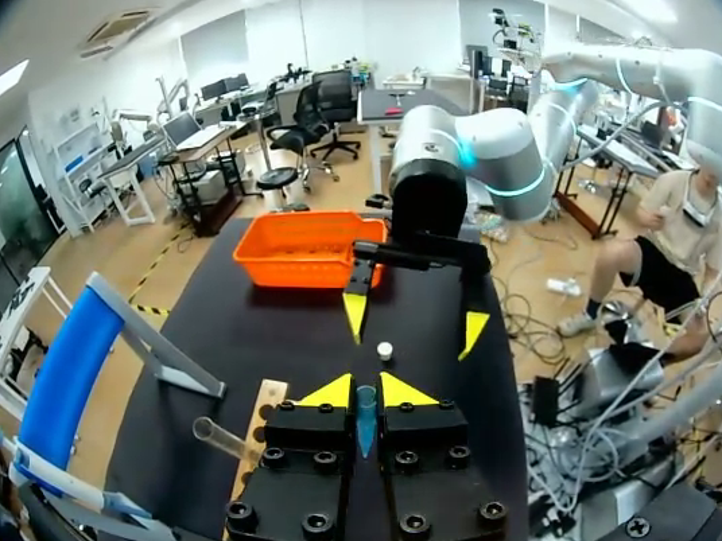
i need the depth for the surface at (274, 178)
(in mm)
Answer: about 1910 millimeters
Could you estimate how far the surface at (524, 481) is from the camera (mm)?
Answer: about 267 millimeters
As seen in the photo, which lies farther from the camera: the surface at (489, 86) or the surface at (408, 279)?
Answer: the surface at (489, 86)
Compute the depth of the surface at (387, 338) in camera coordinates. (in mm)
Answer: about 471 millimeters
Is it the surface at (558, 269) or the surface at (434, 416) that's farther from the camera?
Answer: the surface at (558, 269)
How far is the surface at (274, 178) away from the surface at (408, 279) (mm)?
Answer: about 1667 millimeters
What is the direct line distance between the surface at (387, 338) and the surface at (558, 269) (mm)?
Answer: about 1640 millimeters
